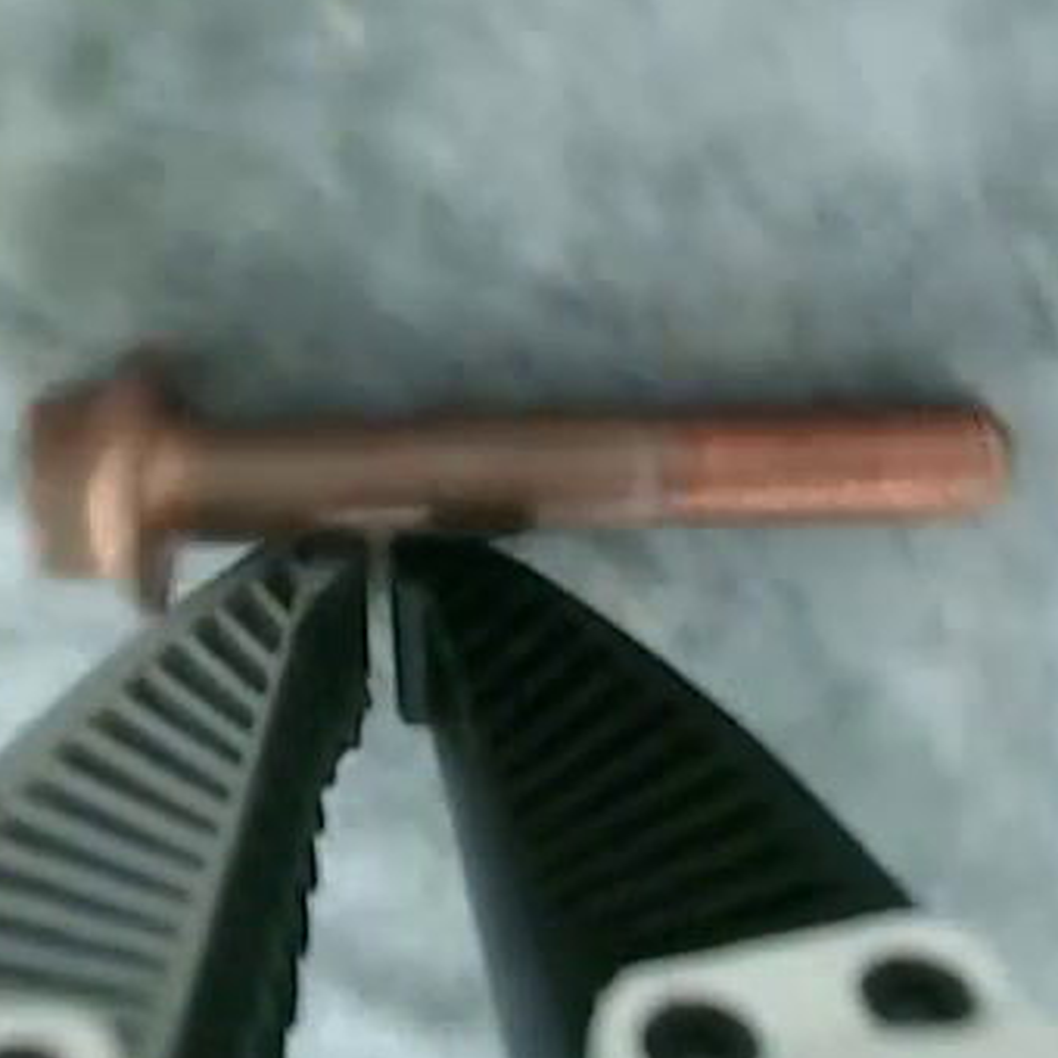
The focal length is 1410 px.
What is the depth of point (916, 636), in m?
0.142
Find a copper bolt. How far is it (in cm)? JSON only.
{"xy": [514, 468], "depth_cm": 12.0}
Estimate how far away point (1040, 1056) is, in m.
0.070
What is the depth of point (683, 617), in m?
0.139
